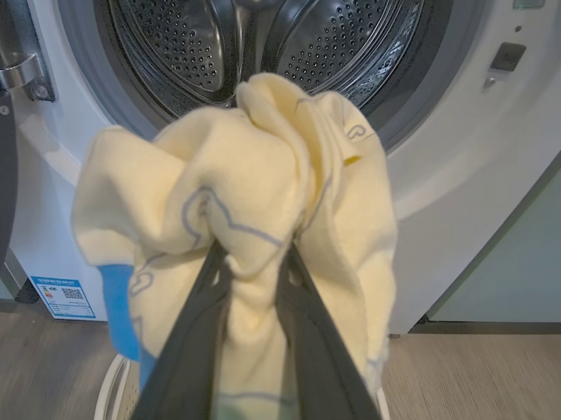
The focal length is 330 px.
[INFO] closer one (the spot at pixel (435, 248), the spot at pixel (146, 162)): spot at pixel (146, 162)
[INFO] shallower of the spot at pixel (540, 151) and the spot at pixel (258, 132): spot at pixel (258, 132)
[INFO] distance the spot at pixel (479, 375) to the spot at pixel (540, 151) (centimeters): 44.8
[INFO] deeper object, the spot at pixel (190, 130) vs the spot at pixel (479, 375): spot at pixel (479, 375)
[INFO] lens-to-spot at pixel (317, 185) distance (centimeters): 9.4
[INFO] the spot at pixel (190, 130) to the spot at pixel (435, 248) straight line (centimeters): 40.7
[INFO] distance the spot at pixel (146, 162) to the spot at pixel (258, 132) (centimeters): 3.3
